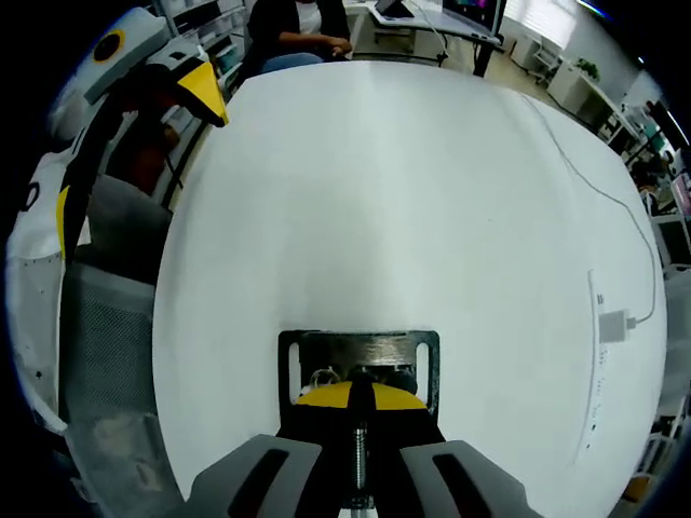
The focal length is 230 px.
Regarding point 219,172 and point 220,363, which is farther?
point 219,172

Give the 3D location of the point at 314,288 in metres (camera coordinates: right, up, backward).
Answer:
(-0.036, -0.013, -0.201)

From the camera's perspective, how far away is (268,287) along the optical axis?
202mm

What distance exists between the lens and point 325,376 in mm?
144

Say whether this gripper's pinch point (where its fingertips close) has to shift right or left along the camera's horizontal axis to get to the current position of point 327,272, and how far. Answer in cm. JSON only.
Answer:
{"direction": "left", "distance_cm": 2.8}

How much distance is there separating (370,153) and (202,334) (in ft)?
0.881

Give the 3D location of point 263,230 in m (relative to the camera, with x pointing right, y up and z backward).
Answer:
(-0.092, 0.045, -0.217)

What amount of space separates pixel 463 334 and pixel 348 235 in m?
0.140

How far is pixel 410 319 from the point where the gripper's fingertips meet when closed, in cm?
8.3

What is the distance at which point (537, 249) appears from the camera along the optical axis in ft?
0.673

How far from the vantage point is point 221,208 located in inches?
8.94

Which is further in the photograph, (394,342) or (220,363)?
(220,363)

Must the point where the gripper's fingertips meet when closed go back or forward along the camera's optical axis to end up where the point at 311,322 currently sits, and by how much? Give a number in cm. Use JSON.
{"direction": "forward", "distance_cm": 6.8}

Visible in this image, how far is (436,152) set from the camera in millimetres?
238

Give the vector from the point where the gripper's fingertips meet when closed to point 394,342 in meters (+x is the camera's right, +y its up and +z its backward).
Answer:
(0.023, 0.016, -0.022)

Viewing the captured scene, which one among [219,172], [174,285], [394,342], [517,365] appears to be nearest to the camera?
[394,342]

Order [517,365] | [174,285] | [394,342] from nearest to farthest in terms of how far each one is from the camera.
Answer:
[394,342], [517,365], [174,285]

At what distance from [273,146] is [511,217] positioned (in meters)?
0.303

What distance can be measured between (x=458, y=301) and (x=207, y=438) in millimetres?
297

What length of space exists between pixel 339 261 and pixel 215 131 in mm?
317

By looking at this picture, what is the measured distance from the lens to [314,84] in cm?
28.8

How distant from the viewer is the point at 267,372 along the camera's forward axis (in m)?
0.182

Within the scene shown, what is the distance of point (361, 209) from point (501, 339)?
189 millimetres

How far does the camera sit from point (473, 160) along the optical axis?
23.6 centimetres

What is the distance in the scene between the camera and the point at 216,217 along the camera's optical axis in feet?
0.735

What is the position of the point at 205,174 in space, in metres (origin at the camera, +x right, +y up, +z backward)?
(-0.205, 0.138, -0.244)

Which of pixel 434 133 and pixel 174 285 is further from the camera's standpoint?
pixel 434 133
